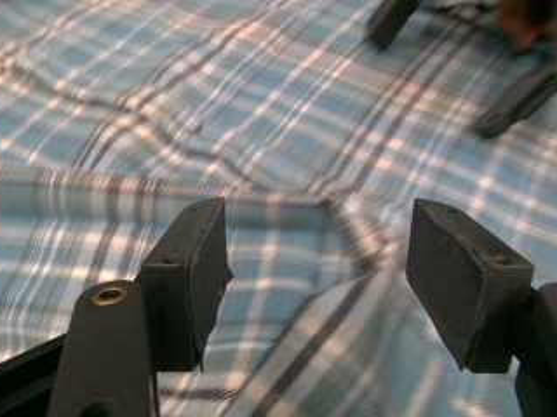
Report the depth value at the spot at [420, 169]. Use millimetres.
About 197 mm

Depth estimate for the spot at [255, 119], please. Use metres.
About 0.218 m

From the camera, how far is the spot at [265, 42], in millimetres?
About 255 mm

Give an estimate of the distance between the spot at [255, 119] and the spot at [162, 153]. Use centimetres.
About 5.8 cm

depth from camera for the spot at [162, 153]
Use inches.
About 7.4 in

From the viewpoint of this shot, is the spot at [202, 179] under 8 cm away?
No

